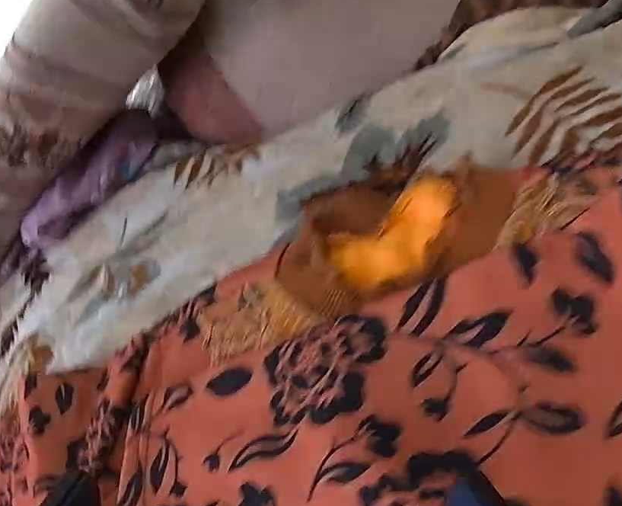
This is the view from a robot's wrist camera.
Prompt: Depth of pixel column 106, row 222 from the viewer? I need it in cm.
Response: Approximately 49.1 cm.

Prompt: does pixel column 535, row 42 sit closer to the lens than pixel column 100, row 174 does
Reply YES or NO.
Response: YES.

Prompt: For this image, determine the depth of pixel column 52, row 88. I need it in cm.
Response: It's roughly 37.4 cm from the lens.

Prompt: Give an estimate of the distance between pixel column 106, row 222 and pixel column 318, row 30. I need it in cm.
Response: Close to 30.5 cm.

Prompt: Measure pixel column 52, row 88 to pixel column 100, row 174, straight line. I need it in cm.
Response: 14.9 cm or so.

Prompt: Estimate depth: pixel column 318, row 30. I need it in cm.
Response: Depth: 41.7 cm.

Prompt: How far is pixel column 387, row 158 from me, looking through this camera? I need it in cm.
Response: The depth is 30.7 cm.

